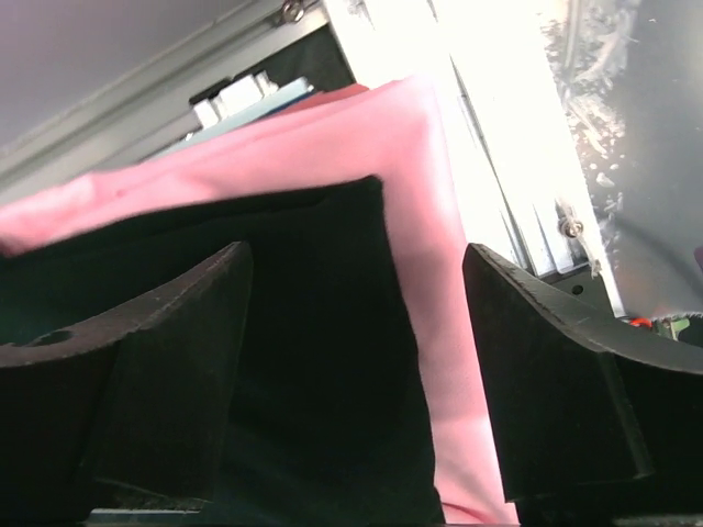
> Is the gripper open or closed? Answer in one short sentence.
The gripper is open.
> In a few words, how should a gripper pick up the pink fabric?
Pinch an edge and lift gently.
> how far away is the spot at (395, 446) from the camera in this shot
Round it.
The spot at (395, 446) lies at roughly 20cm from the camera.
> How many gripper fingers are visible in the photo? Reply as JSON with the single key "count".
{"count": 2}
